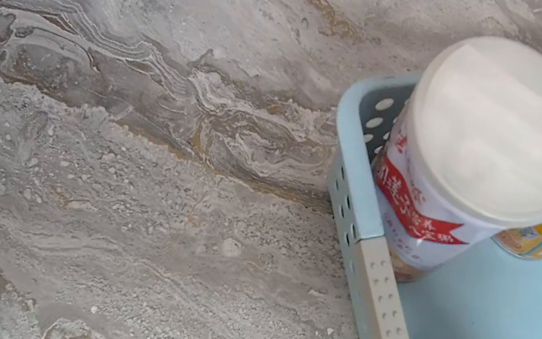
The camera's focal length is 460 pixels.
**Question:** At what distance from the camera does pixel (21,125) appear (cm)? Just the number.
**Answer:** 26.9

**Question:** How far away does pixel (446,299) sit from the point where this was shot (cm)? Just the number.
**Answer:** 25.5

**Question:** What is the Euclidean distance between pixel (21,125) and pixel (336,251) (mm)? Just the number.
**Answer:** 183

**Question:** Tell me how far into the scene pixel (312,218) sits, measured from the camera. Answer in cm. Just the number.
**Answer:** 26.6

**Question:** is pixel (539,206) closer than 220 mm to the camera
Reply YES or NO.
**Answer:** YES

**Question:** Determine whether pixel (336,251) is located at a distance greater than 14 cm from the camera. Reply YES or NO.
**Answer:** YES

